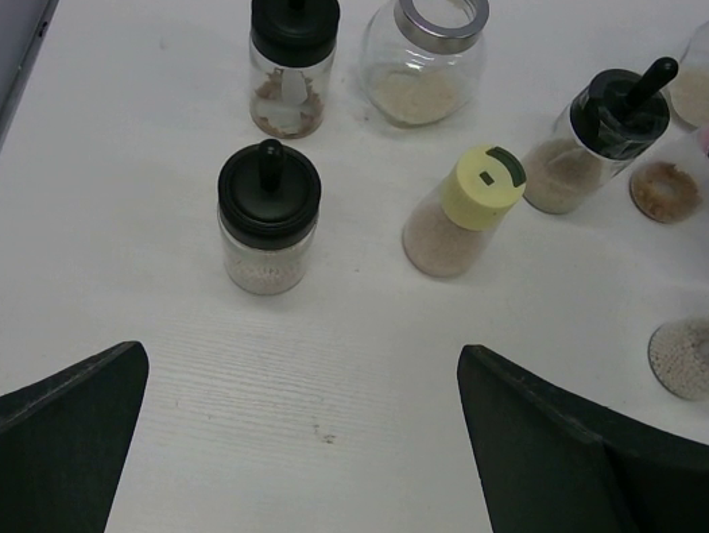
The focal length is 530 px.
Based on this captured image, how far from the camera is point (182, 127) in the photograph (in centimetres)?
43.6

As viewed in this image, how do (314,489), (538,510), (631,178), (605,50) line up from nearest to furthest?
(538,510) → (314,489) → (631,178) → (605,50)

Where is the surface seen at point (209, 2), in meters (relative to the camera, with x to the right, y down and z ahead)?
(-0.135, -0.245, 0.490)

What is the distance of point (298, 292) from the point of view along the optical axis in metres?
0.40

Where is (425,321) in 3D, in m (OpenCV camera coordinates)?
(0.054, 0.043, 0.409)

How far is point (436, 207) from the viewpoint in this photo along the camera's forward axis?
0.37 meters

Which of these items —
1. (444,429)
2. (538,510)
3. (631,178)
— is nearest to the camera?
(538,510)

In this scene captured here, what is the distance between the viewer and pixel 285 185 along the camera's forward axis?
0.31 metres

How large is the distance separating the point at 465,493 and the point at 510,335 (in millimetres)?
124

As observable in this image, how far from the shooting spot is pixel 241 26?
0.49 meters

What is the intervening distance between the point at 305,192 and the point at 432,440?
199mm

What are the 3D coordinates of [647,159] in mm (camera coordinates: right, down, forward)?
(269, -97, 502)

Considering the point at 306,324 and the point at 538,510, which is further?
the point at 306,324

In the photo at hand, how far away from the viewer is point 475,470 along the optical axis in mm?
373

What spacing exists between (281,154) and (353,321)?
0.16m

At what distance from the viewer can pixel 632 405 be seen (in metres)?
0.41

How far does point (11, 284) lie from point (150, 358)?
0.383 ft

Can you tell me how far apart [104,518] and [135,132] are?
374 millimetres

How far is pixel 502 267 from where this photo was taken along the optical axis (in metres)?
0.44

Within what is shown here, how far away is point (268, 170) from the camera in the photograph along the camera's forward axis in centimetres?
28.8

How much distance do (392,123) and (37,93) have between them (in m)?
0.30

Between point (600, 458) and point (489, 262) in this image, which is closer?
point (600, 458)

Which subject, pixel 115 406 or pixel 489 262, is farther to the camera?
pixel 489 262
